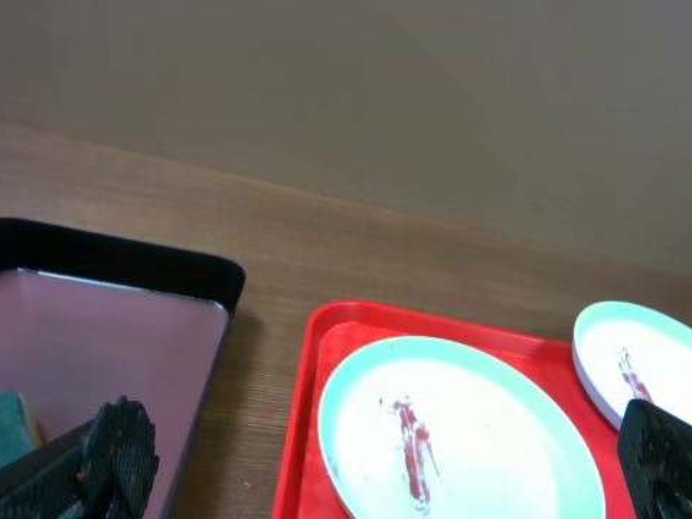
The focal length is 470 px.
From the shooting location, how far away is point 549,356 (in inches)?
16.10

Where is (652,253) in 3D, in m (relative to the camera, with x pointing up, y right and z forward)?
(0.010, 0.453, 0.650)

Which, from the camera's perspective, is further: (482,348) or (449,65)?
(449,65)

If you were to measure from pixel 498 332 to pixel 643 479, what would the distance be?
337mm

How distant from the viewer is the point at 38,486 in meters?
0.07

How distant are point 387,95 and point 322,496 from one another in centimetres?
44.4

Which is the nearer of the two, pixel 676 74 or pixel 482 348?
pixel 482 348

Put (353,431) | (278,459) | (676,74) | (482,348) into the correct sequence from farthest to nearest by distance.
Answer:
1. (676,74)
2. (482,348)
3. (353,431)
4. (278,459)

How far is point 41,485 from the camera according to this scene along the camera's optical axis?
0.07 m

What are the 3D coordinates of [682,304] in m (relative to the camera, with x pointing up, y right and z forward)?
(-0.061, 0.452, 0.587)

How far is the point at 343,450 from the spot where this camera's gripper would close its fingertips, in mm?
208

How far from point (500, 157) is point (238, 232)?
340 mm

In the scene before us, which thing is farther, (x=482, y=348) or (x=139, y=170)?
(x=139, y=170)

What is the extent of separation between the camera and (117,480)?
8.7 centimetres

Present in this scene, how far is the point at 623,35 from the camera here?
504mm

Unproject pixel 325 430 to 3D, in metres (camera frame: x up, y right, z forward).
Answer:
(-0.103, -0.012, 0.284)

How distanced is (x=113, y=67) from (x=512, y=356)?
53.1 centimetres

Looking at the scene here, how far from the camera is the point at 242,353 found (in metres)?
0.34

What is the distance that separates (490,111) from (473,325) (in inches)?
11.39

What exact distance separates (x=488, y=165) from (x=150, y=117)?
16.50 inches

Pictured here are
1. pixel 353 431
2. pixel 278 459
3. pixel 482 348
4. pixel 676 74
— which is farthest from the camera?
pixel 676 74

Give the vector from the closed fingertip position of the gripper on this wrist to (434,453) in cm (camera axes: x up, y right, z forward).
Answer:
(-9.2, 5.0, 20.3)

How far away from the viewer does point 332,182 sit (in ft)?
2.02

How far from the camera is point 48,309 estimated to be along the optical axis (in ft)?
1.10

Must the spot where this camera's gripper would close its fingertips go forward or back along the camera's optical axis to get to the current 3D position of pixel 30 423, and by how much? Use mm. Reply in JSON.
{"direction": "forward", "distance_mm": 144}

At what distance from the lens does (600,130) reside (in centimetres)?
56.3

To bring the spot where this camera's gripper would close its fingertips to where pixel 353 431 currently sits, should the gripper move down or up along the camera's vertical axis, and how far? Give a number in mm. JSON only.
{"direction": "down", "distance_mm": 76}
